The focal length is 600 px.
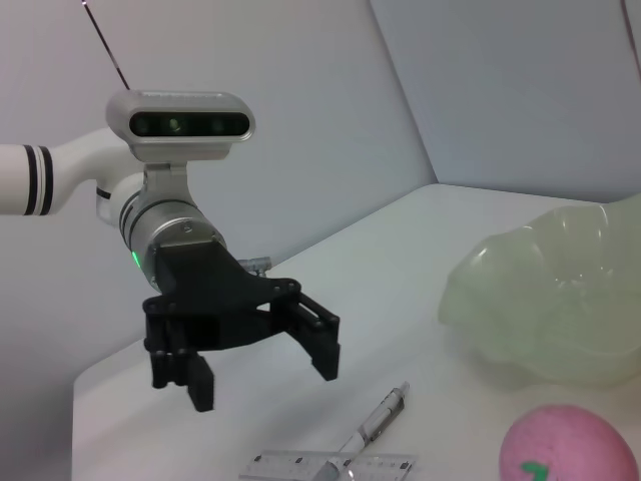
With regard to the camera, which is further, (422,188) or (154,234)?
(422,188)

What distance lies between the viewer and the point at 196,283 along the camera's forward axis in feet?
1.191

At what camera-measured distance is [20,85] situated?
72.7 cm

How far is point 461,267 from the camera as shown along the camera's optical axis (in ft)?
1.677

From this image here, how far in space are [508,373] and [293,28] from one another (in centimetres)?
58.4

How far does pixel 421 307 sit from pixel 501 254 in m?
0.108

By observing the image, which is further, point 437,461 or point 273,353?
point 273,353

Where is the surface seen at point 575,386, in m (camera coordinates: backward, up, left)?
(-0.411, -0.096, -0.166)

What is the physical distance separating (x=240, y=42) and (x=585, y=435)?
2.235 ft

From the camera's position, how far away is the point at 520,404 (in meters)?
0.415

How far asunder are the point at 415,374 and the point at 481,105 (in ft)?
1.335

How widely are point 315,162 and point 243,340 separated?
1.834ft

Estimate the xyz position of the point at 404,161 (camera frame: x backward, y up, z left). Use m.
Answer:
(-0.942, 0.126, -0.119)

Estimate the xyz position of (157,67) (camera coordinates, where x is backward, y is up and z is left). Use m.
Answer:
(-0.789, 0.226, 0.219)

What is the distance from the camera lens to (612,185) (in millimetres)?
641

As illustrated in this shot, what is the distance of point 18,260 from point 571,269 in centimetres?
63.7

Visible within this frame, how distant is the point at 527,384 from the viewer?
17.00 inches

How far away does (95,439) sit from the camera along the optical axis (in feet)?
2.030

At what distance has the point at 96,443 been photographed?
1.997ft

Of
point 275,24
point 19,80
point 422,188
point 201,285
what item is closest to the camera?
point 201,285

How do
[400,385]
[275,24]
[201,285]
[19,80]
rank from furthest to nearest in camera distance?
[275,24], [19,80], [400,385], [201,285]

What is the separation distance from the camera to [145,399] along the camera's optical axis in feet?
2.160
